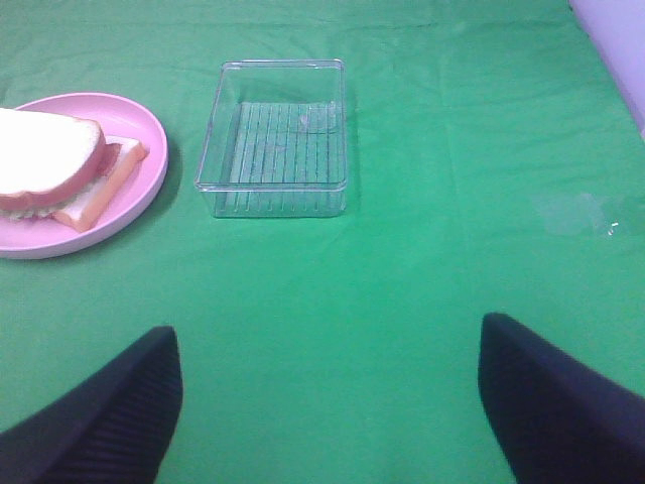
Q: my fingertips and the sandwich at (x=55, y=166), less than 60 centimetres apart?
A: yes
